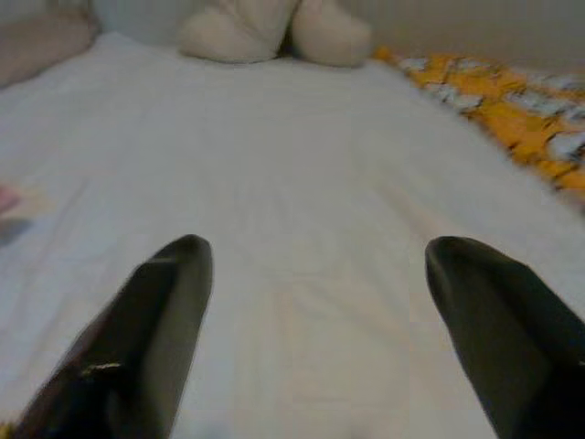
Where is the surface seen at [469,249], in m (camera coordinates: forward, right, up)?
(0.088, 0.042, -0.008)

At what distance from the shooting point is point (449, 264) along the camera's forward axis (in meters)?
0.09

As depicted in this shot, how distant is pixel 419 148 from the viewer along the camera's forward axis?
0.54 metres

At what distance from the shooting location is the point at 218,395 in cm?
20.6

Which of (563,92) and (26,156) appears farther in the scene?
(563,92)

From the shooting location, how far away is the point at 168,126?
1.722ft

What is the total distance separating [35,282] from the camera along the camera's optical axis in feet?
0.85

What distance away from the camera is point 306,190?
413 mm

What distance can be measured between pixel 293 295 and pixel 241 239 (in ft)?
0.26

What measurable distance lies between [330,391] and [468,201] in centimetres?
30.1

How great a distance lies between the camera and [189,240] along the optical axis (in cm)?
9.9

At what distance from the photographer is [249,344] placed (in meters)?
0.24

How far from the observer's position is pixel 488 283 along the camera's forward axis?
7.5cm

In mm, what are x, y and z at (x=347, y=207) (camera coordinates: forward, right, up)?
(391, 59, 10)

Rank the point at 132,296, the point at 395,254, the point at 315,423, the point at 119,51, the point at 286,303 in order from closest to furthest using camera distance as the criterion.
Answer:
the point at 132,296 → the point at 315,423 → the point at 286,303 → the point at 395,254 → the point at 119,51

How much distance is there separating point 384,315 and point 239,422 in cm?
12.5

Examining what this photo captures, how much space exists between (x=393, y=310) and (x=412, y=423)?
8.4 centimetres

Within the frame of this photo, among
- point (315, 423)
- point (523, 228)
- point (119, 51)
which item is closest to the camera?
point (315, 423)

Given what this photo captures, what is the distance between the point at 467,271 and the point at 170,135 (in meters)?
0.48

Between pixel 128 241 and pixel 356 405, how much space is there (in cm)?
21.6

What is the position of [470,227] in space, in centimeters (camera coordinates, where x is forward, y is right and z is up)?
(37.9, 18.3, -1.1)

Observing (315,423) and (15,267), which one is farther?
(15,267)

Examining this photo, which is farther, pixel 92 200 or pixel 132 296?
pixel 92 200
